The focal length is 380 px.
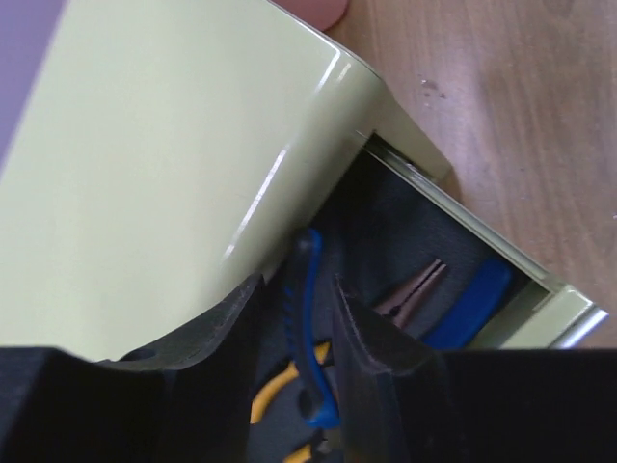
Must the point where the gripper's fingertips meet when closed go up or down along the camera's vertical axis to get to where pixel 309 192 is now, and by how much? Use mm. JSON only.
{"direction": "up", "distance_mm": 35}

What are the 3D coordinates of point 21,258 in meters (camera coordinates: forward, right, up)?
(0.187, -0.145, -0.011)

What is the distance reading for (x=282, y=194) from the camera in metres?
0.13

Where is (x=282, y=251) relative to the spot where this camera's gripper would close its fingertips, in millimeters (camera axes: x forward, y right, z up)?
(6, -5, 13)

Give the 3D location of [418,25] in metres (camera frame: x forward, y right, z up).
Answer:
(0.289, 0.083, 0.163)

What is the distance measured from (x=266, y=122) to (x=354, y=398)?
0.09m

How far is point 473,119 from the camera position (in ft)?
0.88

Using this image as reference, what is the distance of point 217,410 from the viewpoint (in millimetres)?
84

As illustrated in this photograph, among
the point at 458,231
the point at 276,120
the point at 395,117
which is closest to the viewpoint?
the point at 276,120

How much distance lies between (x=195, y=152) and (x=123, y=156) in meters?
0.04

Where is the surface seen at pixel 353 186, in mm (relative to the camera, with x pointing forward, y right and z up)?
(226, 25, 29)

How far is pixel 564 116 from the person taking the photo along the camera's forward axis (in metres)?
0.24

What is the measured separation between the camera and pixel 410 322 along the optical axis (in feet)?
0.68

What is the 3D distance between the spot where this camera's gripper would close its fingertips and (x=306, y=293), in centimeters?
1.5

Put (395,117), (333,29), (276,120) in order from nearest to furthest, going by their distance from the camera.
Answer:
1. (276,120)
2. (395,117)
3. (333,29)

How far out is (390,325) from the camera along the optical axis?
0.10 meters

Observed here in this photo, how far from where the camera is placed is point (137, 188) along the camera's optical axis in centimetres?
15.4

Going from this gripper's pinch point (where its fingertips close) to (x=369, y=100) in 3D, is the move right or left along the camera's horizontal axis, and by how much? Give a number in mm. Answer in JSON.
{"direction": "right", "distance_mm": 26}

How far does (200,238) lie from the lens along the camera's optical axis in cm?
14.3

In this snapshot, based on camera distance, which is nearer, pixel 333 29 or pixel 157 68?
pixel 157 68

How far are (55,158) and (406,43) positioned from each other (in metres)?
0.26

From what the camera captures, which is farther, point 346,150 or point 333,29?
point 333,29

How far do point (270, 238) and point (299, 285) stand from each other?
0.03 meters

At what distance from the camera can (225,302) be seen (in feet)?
0.37

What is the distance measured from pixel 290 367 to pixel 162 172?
143mm
